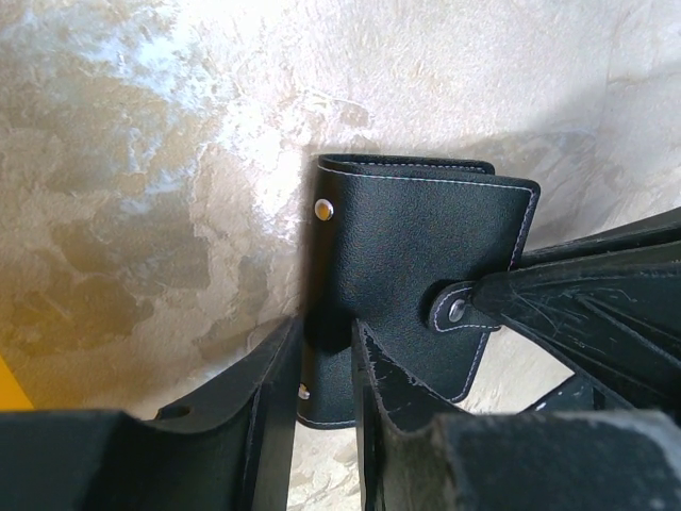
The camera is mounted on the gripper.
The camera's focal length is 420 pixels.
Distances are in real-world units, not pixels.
Distance, the point at [308, 474] to the point at [615, 234]? Round it. about 16 cm
I want to know how far the point at [353, 51] is from the point at [412, 72]. Round it. about 2 cm
Please tell me the depth of the point at [308, 474] as seen from the camera. Round it. about 19 cm
What's the camera depth reading for the point at [552, 250]? Round it. about 15 cm
How far is the point at [412, 72] from me, looking through this camera? Round it. about 14 cm
